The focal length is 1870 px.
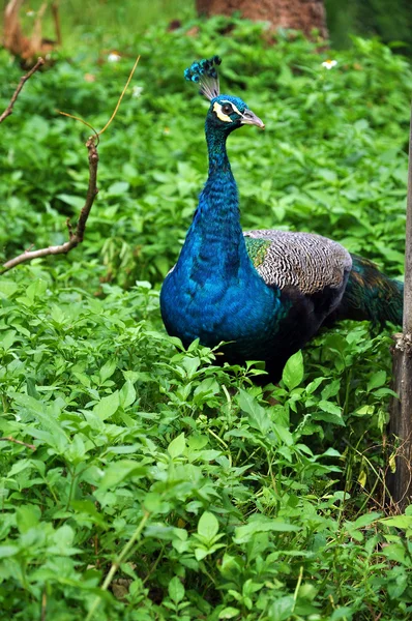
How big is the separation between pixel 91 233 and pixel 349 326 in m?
1.66

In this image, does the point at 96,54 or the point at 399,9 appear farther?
the point at 399,9

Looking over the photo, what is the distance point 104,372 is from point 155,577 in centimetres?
97

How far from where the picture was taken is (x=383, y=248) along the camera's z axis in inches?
297

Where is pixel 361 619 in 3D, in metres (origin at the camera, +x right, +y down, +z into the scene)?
(0.34, 0.68, 4.09)

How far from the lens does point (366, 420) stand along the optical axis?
18.8ft

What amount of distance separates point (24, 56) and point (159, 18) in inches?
161

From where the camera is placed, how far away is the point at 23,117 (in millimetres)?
11320

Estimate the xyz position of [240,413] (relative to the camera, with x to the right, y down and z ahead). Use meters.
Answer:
(0.09, 0.28, 4.99)

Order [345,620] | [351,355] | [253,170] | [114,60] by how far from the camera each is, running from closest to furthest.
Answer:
[345,620] → [351,355] → [253,170] → [114,60]

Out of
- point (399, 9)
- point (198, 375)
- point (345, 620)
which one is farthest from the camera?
point (399, 9)

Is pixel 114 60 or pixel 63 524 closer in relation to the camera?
pixel 63 524

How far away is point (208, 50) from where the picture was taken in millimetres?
12586

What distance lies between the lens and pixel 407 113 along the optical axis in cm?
1239

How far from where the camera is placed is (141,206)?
8125 millimetres

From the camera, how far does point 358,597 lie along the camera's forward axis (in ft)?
13.1

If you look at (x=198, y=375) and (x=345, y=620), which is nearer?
(x=345, y=620)

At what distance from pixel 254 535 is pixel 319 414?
113 cm

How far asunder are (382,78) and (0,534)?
9.66m

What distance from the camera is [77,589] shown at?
10.7ft

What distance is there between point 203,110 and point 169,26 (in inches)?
167

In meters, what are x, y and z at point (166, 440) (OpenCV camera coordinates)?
(-0.09, 0.31, 4.45)

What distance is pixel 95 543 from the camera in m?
3.63
